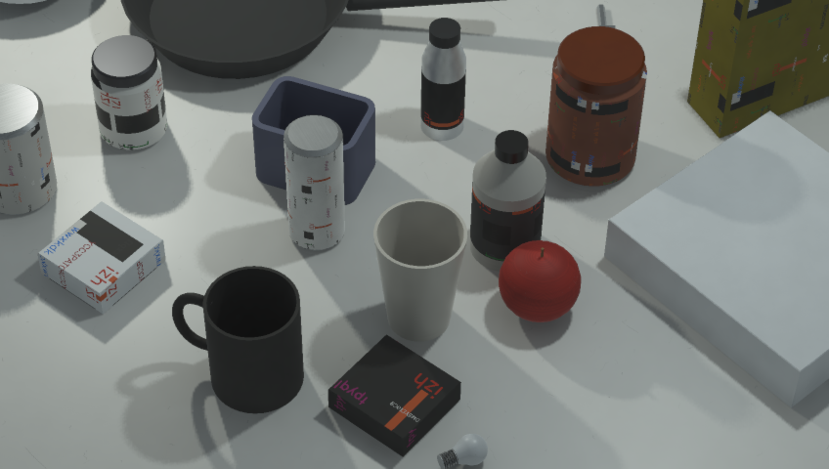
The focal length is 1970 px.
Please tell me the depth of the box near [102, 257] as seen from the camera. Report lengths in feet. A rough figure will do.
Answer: That's 6 ft.
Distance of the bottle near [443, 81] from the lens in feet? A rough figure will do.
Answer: Roughly 6 ft.
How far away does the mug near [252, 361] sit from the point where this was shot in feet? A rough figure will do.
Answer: Close to 5 ft.
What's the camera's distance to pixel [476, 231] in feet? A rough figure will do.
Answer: It's roughly 6 ft from the lens.
